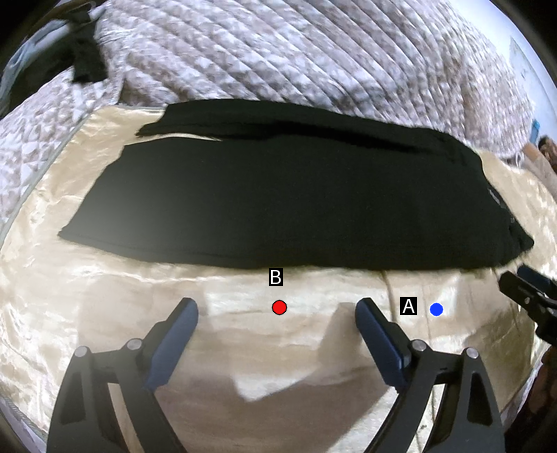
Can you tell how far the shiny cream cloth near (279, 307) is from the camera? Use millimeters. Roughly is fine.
Along the camera's viewing axis, the shiny cream cloth near (279, 307) is 117 mm out.
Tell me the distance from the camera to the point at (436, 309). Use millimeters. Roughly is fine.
The camera is separated from the point at (436, 309) by 109 mm.
